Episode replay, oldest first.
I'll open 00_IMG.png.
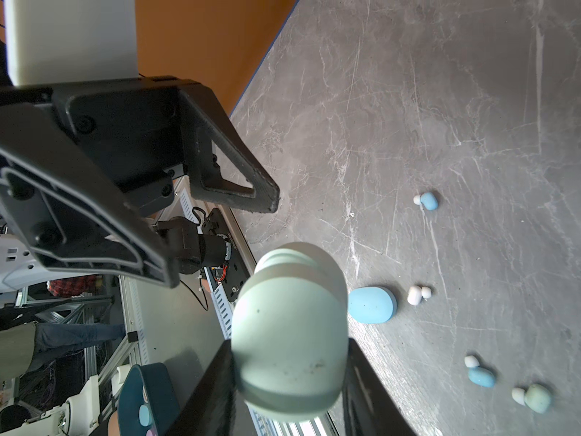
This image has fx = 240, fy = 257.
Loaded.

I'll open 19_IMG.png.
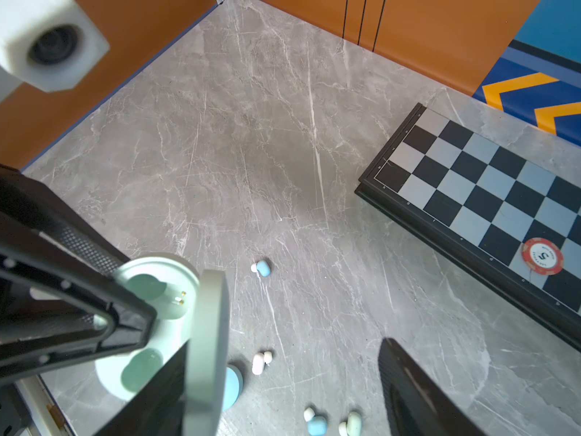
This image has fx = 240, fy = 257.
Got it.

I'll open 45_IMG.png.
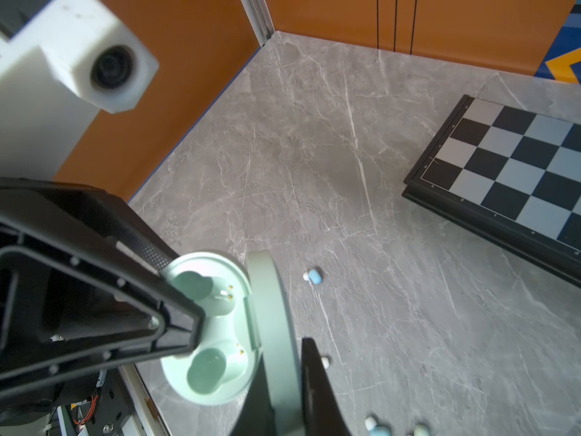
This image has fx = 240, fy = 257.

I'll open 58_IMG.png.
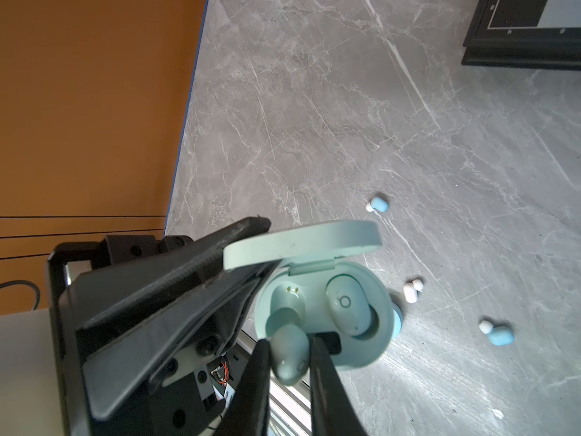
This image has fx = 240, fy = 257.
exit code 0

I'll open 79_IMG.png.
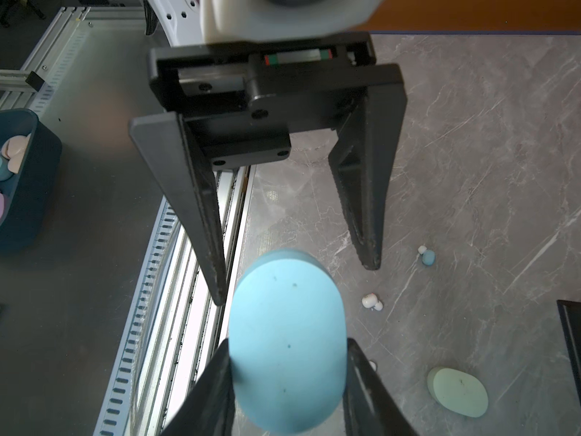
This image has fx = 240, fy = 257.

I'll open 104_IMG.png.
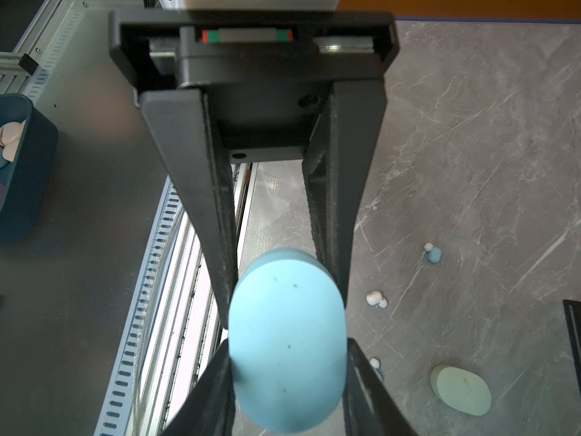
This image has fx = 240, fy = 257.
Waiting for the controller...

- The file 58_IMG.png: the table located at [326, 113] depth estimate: 36.1 cm
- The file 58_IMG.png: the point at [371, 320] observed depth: 9.5 cm
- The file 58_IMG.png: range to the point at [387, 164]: 31.5 cm
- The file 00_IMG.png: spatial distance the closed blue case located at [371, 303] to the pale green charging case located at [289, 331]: 25.4 cm
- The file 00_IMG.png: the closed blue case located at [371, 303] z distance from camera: 30.3 cm
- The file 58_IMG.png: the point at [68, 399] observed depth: 9.4 cm
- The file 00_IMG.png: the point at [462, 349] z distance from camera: 26.4 cm
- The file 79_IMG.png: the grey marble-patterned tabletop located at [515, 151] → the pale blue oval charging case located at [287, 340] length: 52.8 cm
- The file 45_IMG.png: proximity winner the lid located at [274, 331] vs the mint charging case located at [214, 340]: The lid
